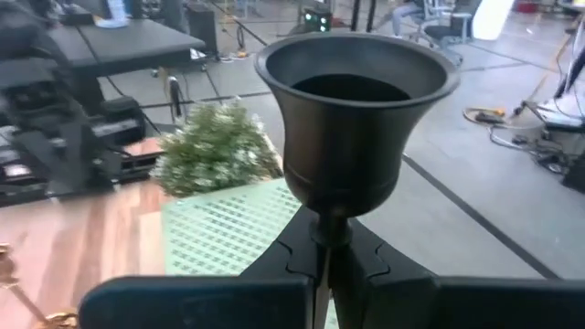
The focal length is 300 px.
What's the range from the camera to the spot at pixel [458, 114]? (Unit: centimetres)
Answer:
Roughly 290.0 centimetres from the viewpoint.
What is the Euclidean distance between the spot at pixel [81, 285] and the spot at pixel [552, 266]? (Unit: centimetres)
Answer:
Best guess: 198.4 centimetres.
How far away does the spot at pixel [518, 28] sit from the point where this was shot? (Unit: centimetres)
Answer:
Roughly 533.4 centimetres from the viewpoint.
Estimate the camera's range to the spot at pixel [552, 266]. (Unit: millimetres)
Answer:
Somewhere near 1505 millimetres.
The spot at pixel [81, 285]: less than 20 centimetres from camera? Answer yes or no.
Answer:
No.
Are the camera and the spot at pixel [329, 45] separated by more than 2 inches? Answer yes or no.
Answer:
Yes.
